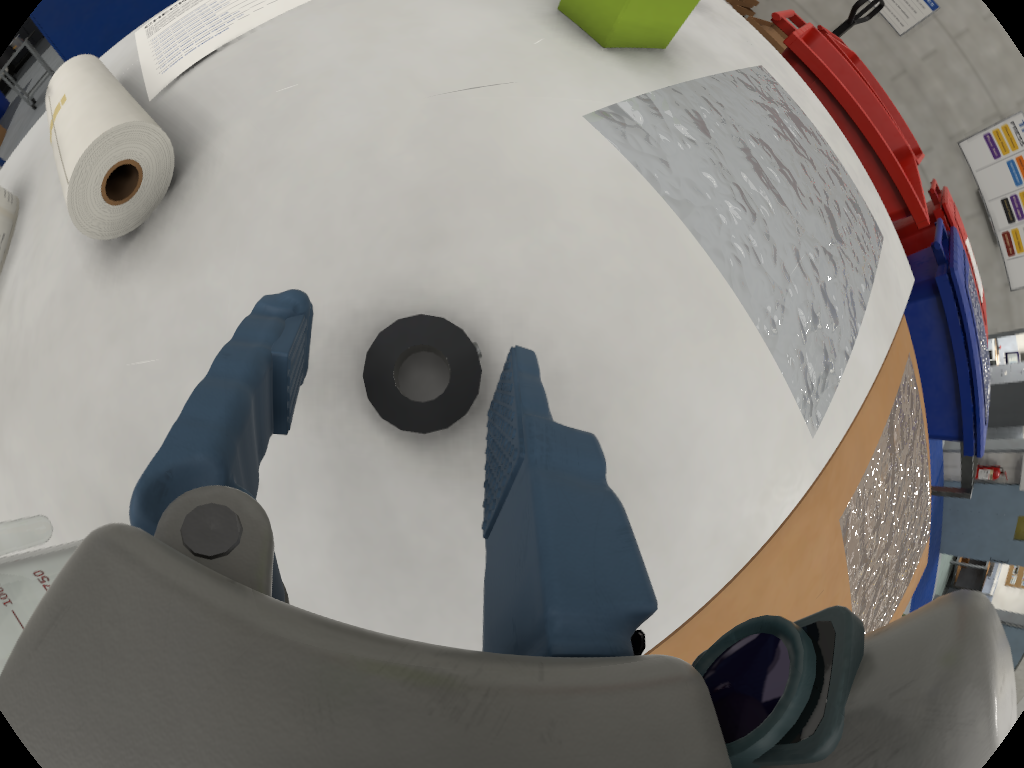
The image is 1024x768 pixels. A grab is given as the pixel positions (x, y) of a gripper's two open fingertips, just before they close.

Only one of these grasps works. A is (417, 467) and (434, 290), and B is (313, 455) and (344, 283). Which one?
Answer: A

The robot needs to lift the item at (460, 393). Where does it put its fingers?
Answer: [[353, 411], [492, 342]]

